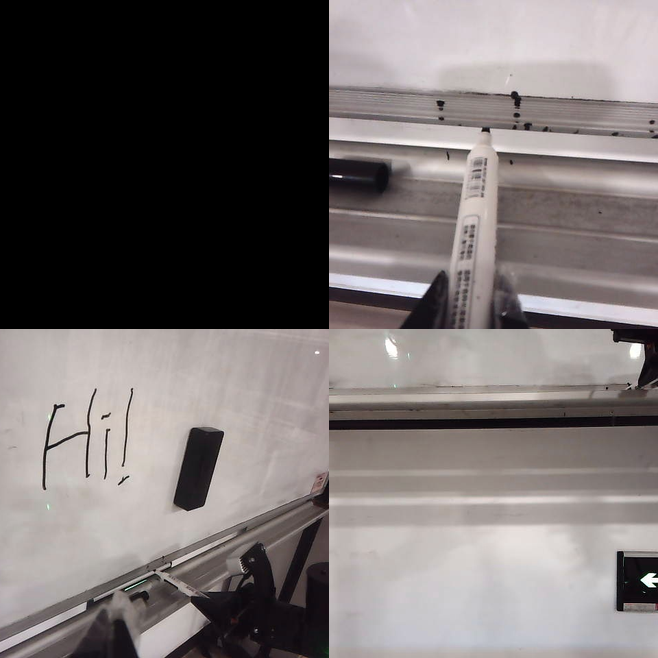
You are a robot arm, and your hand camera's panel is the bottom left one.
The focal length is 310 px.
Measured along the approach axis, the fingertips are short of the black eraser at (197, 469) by 0.347m.
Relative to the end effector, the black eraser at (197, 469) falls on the right.
